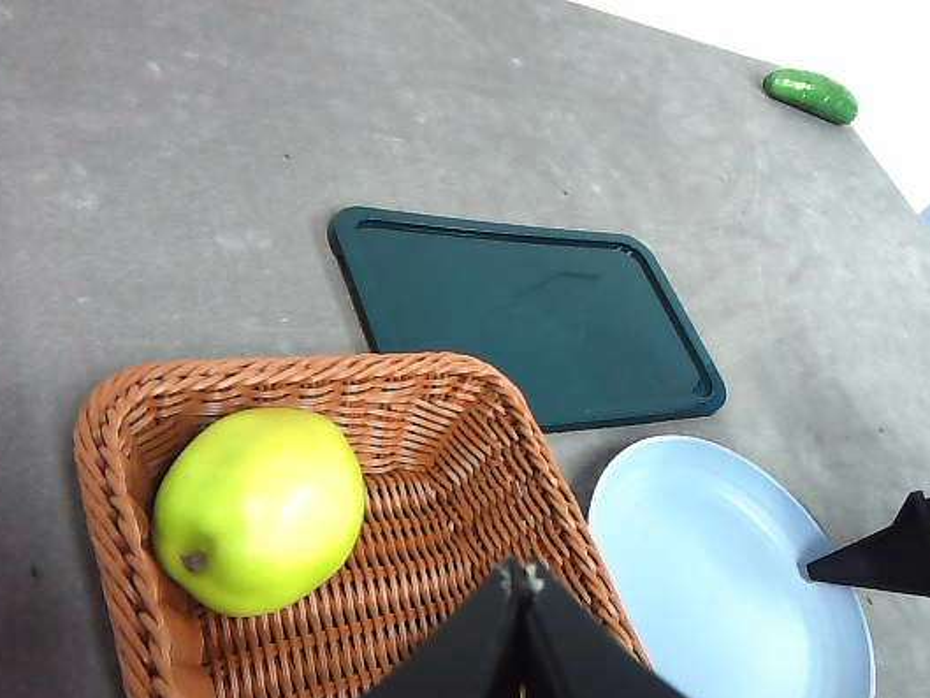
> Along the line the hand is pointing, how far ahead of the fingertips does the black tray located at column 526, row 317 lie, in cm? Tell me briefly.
Close to 40.2cm.
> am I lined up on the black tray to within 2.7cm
no
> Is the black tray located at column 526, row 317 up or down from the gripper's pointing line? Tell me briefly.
The gripper should go down.
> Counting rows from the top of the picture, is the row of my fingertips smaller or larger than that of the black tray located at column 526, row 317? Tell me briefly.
The row number is larger for the fingertips.
